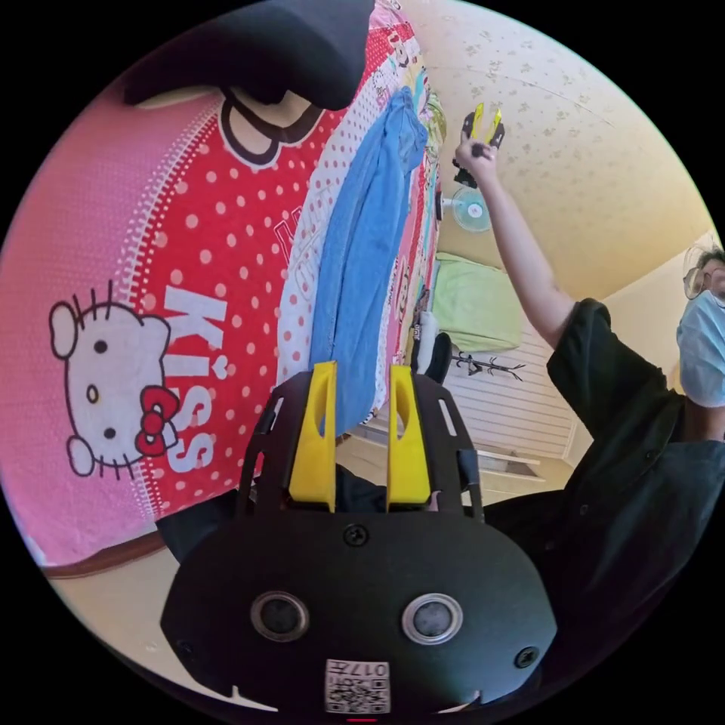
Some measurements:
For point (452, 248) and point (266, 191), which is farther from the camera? point (452, 248)
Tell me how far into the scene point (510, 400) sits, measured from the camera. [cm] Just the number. 224.9
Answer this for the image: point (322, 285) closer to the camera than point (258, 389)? No
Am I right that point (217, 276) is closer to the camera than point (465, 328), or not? Yes
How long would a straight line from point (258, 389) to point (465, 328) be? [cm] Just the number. 235.2
